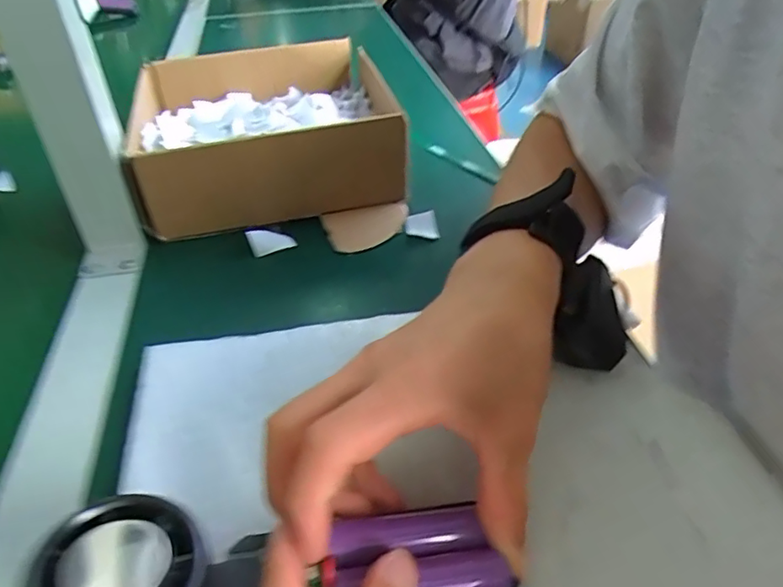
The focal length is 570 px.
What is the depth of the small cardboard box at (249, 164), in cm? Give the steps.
Edge pixels: (122, 162), (405, 114)
Actual size ≈ 25.2 cm
Apparent size = √((405 − 122)² + (162 − 114)²) = 287 px
Distance = focal length × actual size ÷ apparent size = 570 × 25.2 ÷ 287 = 50.0 cm
